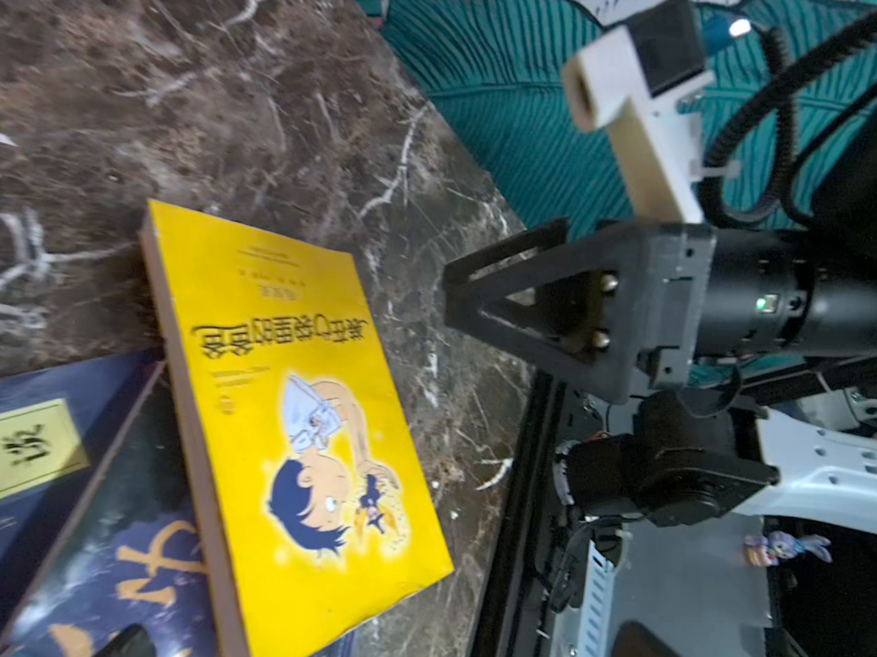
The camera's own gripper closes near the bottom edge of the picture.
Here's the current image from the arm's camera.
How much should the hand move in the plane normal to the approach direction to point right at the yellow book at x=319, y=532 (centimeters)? Shift 2.6 centimeters to the left and 7.6 centimeters down.
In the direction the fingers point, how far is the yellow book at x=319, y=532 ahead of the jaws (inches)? I'd say 4.4 inches.
